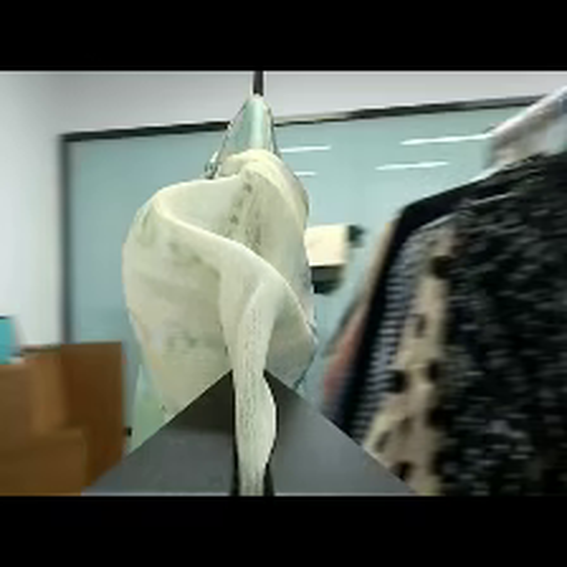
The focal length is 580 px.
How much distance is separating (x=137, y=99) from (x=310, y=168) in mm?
1445

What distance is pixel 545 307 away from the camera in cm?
61.9

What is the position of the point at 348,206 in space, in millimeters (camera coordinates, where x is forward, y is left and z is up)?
(4210, -738, 784)

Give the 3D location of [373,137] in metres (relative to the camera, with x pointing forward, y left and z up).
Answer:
(4.189, -0.916, 1.274)

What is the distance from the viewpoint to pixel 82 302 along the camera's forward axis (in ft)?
14.77

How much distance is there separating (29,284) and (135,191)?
1064mm

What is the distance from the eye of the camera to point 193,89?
4419 mm

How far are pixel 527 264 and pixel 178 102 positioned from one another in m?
4.19

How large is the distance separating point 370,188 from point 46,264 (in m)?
2.47

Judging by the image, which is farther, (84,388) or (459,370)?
(84,388)

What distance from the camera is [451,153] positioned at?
4.14 meters

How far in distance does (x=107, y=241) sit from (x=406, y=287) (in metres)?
3.99

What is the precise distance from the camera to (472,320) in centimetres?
63.7

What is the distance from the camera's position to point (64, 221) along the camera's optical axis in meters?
4.52

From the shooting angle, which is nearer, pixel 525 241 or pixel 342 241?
pixel 525 241

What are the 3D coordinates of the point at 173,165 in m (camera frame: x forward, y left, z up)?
(4.434, 0.558, 1.136)

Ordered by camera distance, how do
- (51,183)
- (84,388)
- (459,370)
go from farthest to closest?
(51,183), (84,388), (459,370)

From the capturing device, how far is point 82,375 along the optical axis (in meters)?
3.17

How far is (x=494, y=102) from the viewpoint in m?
4.08

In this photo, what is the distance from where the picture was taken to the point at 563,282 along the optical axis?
2.042ft

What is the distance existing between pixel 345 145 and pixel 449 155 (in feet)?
2.42

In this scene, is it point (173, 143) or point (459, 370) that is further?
point (173, 143)

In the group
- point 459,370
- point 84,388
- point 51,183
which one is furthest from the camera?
point 51,183
